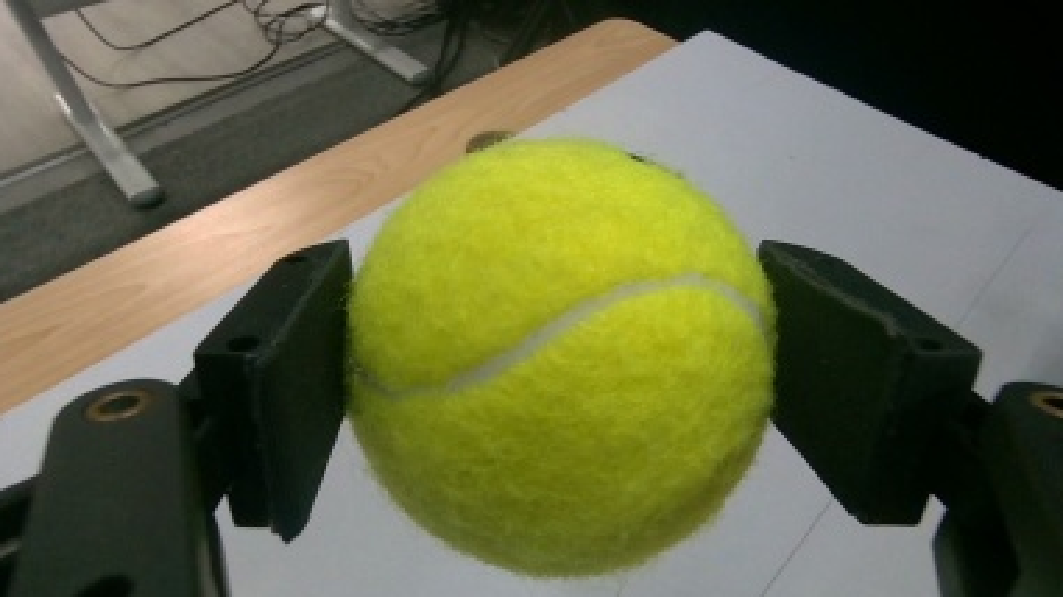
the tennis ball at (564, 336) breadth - 5.2 cm.
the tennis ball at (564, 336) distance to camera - 6.1 cm.
